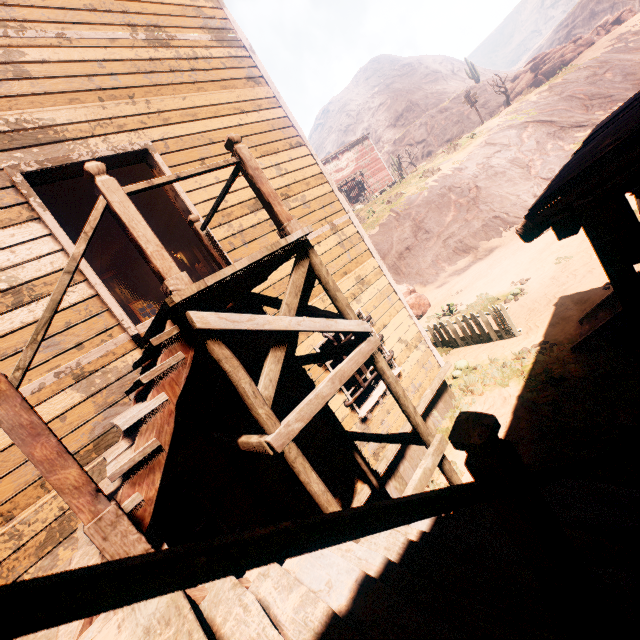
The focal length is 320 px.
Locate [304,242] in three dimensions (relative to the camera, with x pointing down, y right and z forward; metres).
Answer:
(-0.82, -0.16, 3.38)

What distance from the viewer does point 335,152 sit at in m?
36.8

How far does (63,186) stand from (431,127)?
5326 cm

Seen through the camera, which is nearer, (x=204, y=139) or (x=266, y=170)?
(x=204, y=139)

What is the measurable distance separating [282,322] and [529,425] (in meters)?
5.37

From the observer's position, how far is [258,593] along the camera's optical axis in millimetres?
1892

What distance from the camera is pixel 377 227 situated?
73.3 ft

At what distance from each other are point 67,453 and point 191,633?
1.23 m

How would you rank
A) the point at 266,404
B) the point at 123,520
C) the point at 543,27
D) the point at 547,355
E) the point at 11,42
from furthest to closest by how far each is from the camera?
the point at 543,27
the point at 547,355
the point at 11,42
the point at 266,404
the point at 123,520

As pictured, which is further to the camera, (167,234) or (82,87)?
(167,234)

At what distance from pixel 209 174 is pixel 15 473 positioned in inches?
178

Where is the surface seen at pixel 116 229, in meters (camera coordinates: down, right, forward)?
(-2.85, -6.40, 10.06)

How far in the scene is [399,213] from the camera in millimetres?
22047

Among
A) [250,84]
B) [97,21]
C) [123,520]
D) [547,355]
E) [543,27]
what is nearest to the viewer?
[123,520]

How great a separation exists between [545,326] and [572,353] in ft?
5.44

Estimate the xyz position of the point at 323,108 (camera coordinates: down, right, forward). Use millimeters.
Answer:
(-52214, 864, 79000)

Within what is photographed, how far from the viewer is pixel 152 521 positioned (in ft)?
9.08

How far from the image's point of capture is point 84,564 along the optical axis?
2129 millimetres

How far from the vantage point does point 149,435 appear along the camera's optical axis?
230cm

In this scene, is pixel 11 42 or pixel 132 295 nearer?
pixel 11 42

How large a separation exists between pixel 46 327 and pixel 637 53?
42008 mm

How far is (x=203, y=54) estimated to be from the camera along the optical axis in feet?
18.7

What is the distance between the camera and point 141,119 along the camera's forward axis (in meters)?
4.76
